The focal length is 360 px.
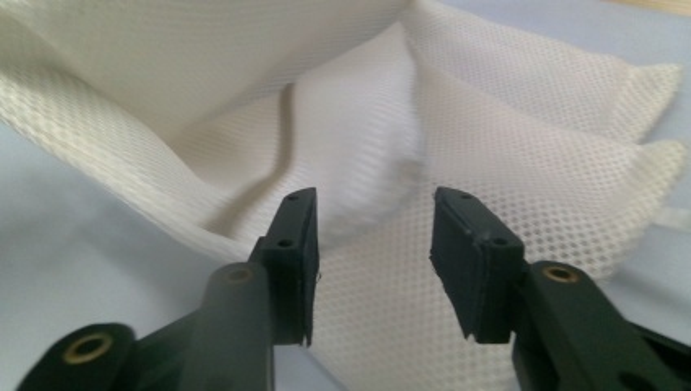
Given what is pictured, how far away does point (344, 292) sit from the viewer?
0.177 m

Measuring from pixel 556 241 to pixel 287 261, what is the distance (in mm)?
143

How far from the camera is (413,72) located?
0.804ft

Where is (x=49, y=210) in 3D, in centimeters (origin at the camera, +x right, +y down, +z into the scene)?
(-21.4, 1.2, 25.5)

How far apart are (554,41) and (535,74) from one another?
0.042 meters

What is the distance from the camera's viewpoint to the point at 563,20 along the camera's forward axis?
278 millimetres

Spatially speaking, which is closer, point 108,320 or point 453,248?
point 453,248

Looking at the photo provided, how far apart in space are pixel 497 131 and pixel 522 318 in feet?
0.577

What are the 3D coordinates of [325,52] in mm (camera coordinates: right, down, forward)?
(-14, -102, 254)

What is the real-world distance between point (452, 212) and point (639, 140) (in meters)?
0.186

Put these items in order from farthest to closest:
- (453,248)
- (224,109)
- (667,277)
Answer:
(224,109)
(667,277)
(453,248)

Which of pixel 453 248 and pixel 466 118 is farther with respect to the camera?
pixel 466 118

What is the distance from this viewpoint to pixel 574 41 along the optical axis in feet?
0.860

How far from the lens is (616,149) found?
197 mm

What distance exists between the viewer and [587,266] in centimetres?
15.4

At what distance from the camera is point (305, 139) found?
0.221 metres

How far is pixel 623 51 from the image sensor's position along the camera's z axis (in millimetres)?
248
